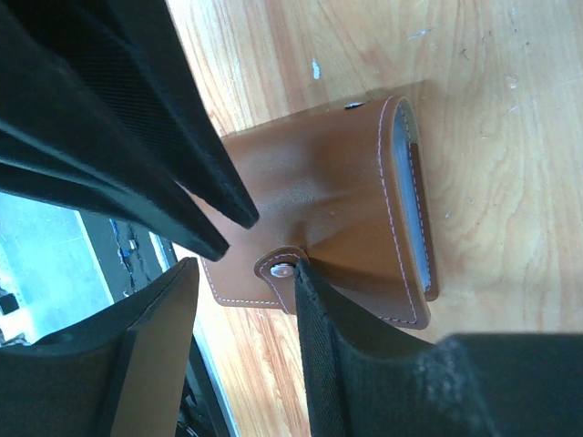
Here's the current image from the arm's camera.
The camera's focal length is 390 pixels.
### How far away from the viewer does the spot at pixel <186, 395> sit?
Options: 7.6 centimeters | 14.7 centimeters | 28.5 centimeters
28.5 centimeters

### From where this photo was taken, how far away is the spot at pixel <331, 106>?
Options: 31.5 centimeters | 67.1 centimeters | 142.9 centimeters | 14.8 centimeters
14.8 centimeters

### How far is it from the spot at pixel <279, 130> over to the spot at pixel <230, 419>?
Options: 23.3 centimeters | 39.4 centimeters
23.3 centimeters

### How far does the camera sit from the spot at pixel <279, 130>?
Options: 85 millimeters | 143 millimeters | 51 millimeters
143 millimeters

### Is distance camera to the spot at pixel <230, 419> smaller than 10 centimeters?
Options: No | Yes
No

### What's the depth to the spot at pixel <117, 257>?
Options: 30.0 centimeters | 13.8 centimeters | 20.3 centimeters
30.0 centimeters

